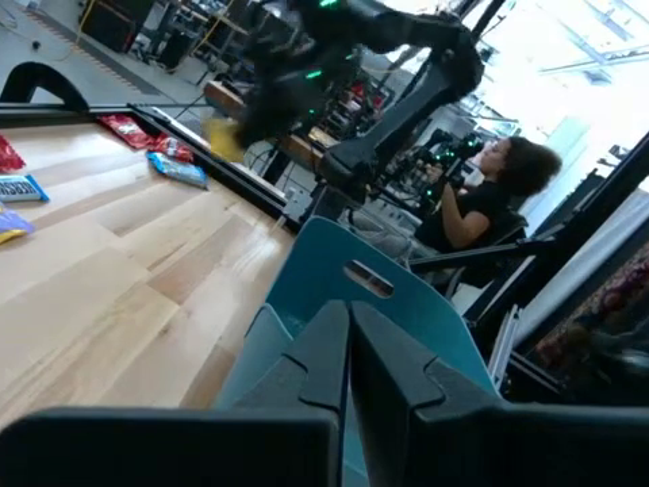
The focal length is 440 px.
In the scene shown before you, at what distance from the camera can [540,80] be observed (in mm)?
4734

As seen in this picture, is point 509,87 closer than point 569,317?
No

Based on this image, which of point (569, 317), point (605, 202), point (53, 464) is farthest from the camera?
point (569, 317)

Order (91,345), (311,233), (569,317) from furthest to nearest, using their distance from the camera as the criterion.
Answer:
(569,317)
(311,233)
(91,345)

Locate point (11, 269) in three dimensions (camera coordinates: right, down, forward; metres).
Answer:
(-0.232, 0.019, 0.313)

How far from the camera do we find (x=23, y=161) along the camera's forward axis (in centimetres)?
42.1

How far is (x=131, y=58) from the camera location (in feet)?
17.019

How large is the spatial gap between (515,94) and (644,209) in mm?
1951

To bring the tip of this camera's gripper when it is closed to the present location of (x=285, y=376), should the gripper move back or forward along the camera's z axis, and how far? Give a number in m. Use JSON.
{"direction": "back", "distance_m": 0.043}

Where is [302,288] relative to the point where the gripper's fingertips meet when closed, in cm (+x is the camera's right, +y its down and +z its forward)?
(-3.1, 2.9, 36.7)

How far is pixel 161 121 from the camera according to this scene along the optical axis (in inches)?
30.55

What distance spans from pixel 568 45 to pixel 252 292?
5.284 meters

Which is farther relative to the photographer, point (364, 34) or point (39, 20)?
point (39, 20)

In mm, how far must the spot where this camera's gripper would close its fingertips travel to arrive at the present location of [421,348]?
33

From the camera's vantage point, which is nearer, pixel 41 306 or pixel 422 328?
pixel 41 306

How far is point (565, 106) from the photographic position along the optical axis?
472.2cm

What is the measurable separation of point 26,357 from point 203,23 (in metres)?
5.881

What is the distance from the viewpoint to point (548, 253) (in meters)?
0.753

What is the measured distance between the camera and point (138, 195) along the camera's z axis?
0.533m

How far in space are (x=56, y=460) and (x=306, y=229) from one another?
40.9 cm

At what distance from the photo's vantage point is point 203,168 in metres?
0.751

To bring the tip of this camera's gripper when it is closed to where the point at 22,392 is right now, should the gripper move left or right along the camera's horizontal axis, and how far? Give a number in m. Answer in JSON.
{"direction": "left", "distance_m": 0.181}

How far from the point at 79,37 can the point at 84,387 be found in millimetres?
5610

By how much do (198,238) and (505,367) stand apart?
52.9cm

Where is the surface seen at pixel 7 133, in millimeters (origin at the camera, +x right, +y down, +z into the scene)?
(-347, -121, 464)

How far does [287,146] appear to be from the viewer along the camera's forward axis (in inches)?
72.18

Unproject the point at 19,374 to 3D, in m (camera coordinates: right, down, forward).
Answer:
(-0.182, 0.078, 0.252)
